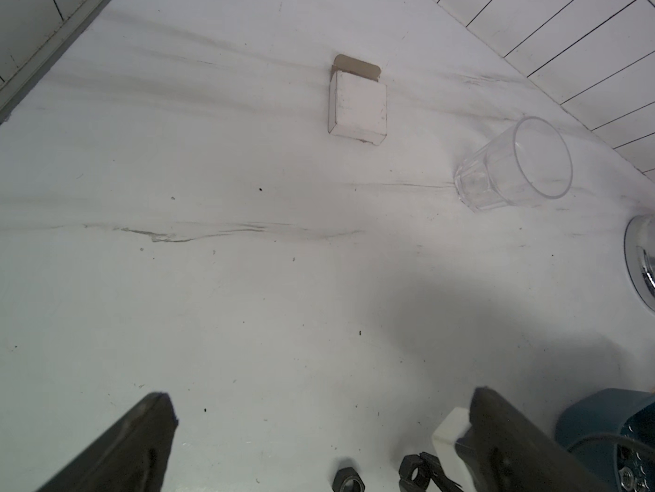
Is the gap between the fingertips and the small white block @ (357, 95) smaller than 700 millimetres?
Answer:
yes
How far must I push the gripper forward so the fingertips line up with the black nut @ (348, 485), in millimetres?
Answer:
86 millimetres
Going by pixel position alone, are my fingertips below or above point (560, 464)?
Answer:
above
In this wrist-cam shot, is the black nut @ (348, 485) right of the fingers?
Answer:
yes
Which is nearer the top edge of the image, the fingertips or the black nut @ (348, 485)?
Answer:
the fingertips
